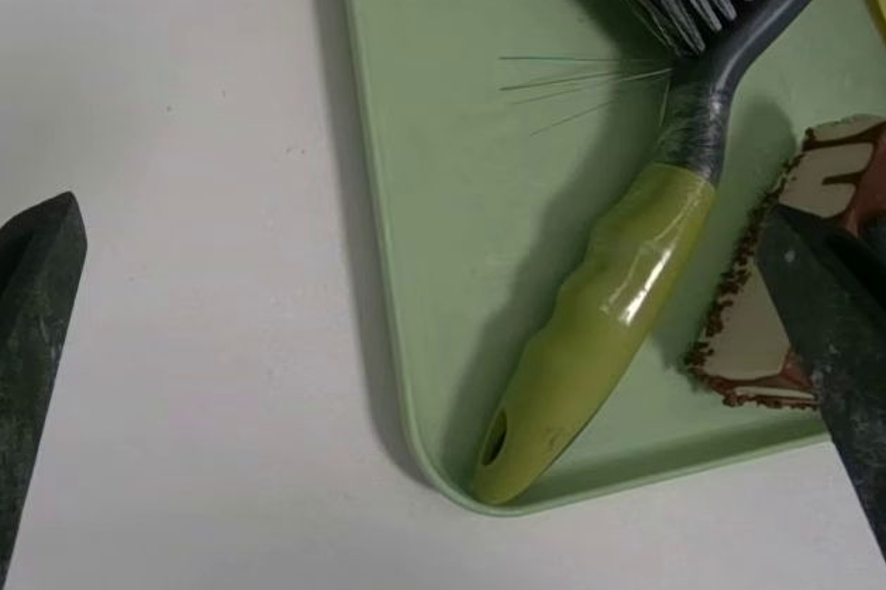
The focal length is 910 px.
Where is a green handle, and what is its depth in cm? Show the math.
Position in the image: (640, 245)
Endpoints: (492, 503), (684, 169)
Size in pixels = sqrt((684 - 492)^2 + (503 - 169)^2) = 385 px
True size ≈ 11.5 cm
Depth = focal length * true size / size in pixels = 910 * 11.5 / 385 = 27.2 cm
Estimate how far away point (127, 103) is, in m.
0.26
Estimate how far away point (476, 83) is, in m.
0.29
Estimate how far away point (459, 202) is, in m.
0.28
